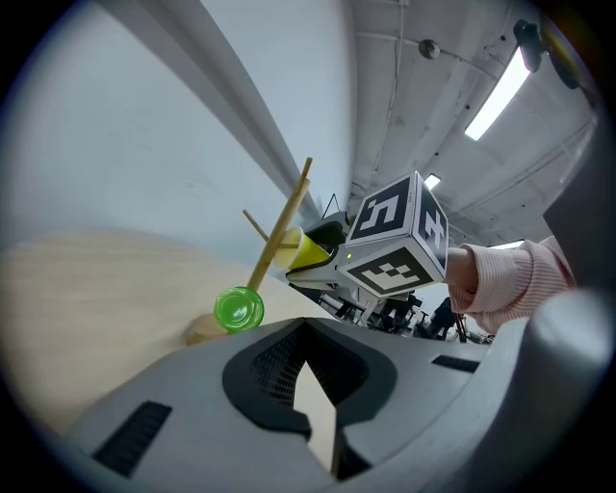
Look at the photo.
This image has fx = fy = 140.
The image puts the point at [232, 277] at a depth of 52.5 centimetres.
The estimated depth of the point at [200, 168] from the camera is 54.2 centimetres.
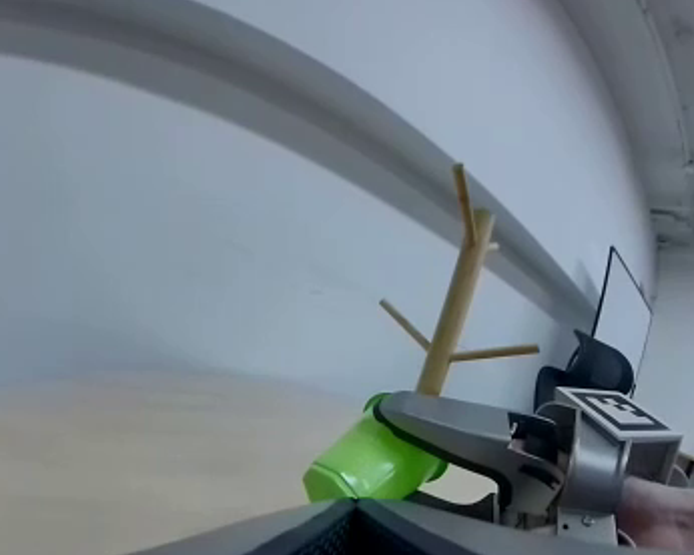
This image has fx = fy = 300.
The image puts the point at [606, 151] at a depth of 160.2 centimetres.
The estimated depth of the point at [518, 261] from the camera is 130.0 centimetres.
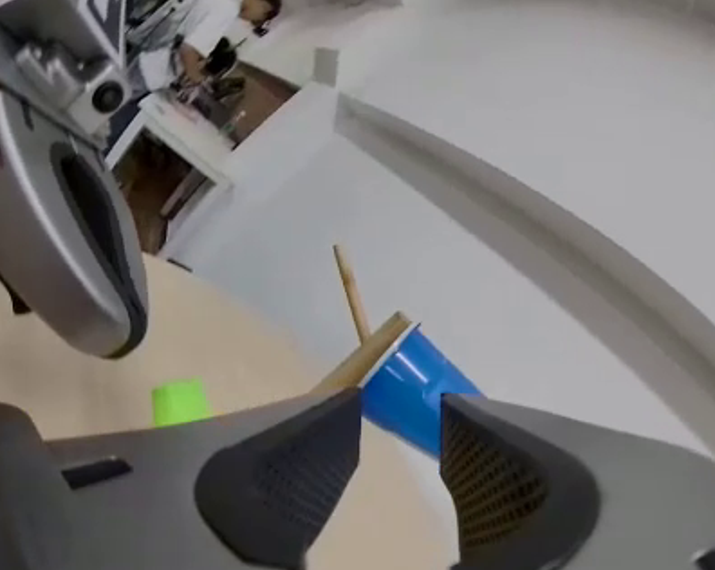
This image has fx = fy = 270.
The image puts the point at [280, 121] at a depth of 142.0 centimetres.
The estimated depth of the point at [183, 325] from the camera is 47.0 centimetres.
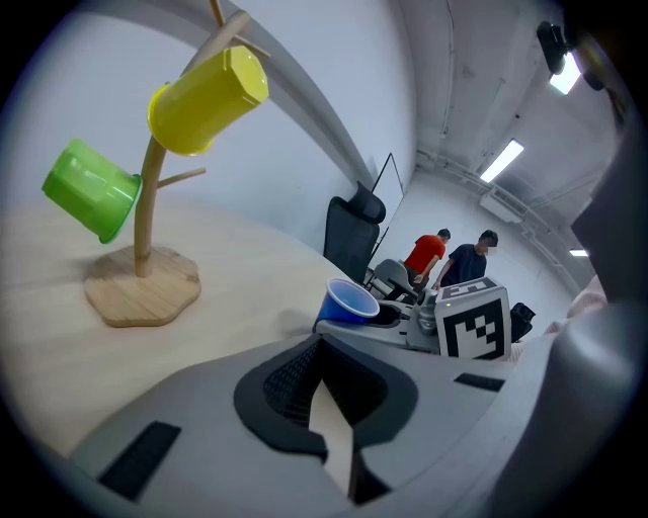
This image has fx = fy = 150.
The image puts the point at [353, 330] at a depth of 13.6 centimetres.
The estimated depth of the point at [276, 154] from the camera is 76.6 centimetres.
